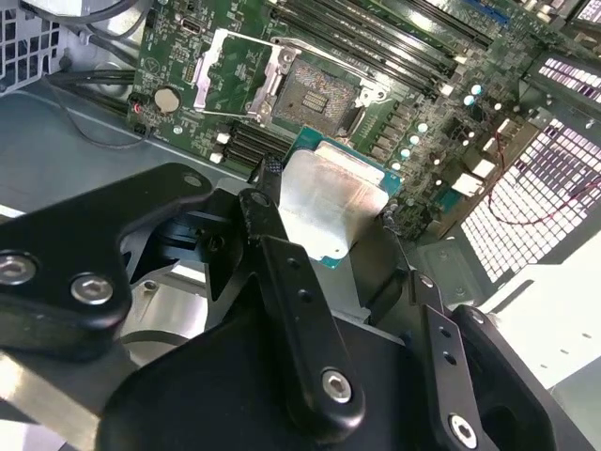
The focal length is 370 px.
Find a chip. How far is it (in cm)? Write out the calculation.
Position in the image: (328, 202)
Edges: (281, 174), (367, 224)
Size in the image = sqrt((367 - 281)^2 + (224 - 174)^2) = 99 px
Actual size: about 4.0 cm
Distance from the camera = focal length * actual size / size in the image = 370 * 4.0 / 99 = 14.9 cm
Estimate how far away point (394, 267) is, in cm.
12.3
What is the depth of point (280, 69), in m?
0.29
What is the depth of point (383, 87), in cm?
30.3
